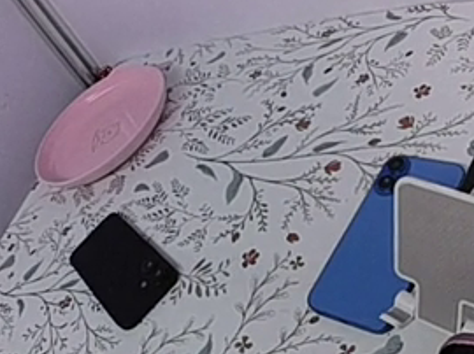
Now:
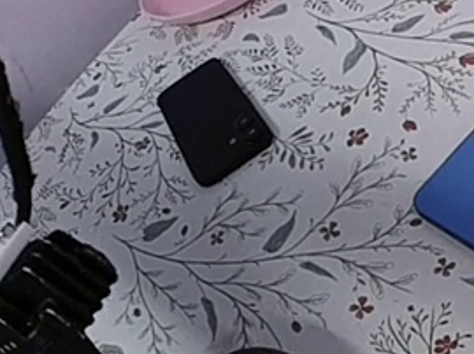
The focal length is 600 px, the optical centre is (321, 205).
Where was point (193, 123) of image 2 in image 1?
[106, 275]
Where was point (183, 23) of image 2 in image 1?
[79, 185]
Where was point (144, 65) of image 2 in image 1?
[52, 230]
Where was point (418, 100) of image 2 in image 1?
[296, 214]
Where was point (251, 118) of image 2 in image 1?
[156, 260]
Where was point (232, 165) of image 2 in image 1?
[148, 306]
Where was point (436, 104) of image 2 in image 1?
[311, 213]
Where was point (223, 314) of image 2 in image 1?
out of view
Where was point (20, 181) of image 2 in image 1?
moved
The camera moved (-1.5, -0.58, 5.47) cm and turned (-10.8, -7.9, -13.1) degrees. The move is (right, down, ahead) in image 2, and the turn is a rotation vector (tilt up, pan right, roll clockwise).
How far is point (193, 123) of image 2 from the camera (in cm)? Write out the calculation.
Match in image 1: (106, 275)
Lens distortion: too large to triangulate
Depth ~ 50.1 cm
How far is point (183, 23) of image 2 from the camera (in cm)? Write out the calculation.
Match in image 1: (79, 185)
Lens distortion: too large to triangulate
Depth ~ 60.1 cm
